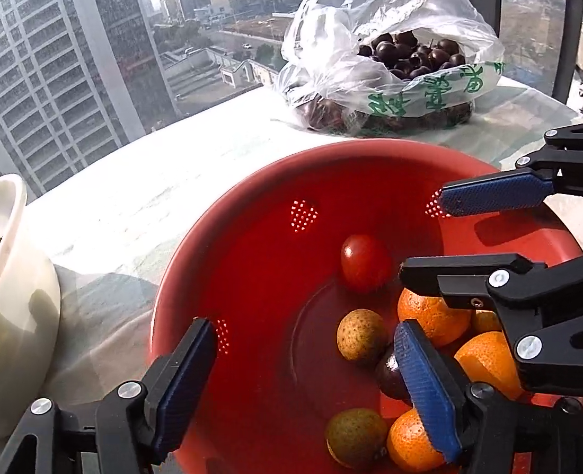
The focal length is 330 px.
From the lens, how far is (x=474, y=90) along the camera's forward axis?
0.258 meters

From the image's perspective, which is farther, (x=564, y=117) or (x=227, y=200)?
(x=564, y=117)

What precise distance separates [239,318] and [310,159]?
90 mm

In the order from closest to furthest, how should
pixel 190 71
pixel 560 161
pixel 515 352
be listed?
1. pixel 515 352
2. pixel 560 161
3. pixel 190 71

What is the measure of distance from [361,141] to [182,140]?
9.90 inches

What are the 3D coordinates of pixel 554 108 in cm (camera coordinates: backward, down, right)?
(-29.6, -16.8, 33.7)

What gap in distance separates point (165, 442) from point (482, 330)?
0.143 meters

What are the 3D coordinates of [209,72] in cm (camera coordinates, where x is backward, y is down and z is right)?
(-41.8, -23.5, -12.0)

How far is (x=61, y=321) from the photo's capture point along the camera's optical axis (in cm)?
19.4

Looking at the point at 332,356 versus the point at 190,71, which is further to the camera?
the point at 190,71

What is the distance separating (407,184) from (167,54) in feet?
1.234

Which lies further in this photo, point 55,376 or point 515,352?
point 55,376

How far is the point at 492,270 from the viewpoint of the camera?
9.6cm

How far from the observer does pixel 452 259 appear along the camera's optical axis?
4.37 inches

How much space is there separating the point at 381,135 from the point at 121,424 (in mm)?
293

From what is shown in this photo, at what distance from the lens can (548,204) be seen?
0.655 feet

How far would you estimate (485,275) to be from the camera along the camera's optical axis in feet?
0.323

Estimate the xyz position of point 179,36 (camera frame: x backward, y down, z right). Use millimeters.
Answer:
(-364, -271, -154)

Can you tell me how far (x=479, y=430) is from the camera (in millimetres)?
57

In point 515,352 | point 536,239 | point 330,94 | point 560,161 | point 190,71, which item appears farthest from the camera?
point 190,71

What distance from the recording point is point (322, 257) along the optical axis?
187 mm

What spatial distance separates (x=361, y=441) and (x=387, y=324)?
0.068 metres

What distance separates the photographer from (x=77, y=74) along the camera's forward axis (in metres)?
0.316
